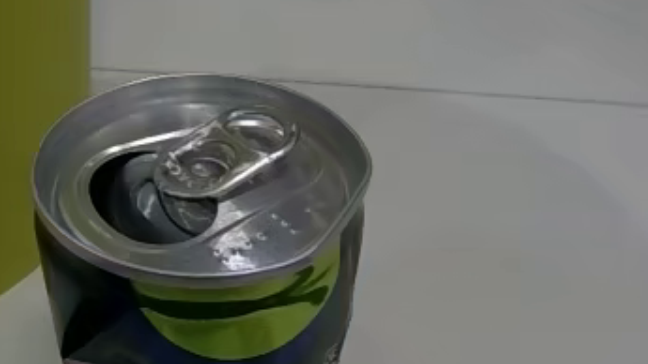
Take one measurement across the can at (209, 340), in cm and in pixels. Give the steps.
True span ≈ 4.7 cm
Edges: (54, 321), (339, 357)
Apparent span = sqrt((339 - 54)^2 + (357 - 321)^2) = 287 px
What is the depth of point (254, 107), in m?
0.127
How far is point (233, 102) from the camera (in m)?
0.129
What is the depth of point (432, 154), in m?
0.297
